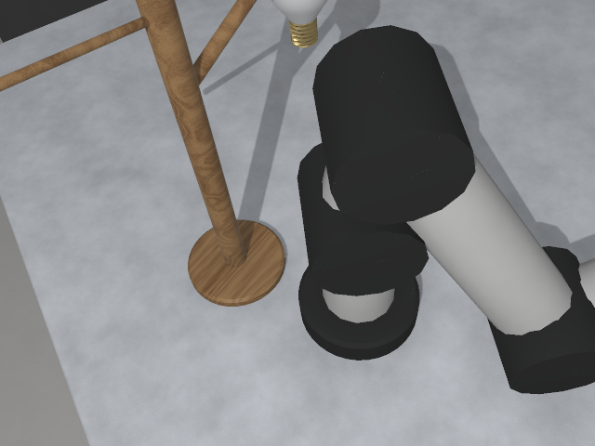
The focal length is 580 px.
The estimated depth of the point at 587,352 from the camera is forty-six centimetres.
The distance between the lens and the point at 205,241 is sixty-five centimetres.
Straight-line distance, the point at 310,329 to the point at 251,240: thirteen centimetres.
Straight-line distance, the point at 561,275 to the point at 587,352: seven centimetres.
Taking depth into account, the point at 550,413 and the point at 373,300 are nineteen centimetres apart.
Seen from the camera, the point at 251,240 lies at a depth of sixty-five centimetres.
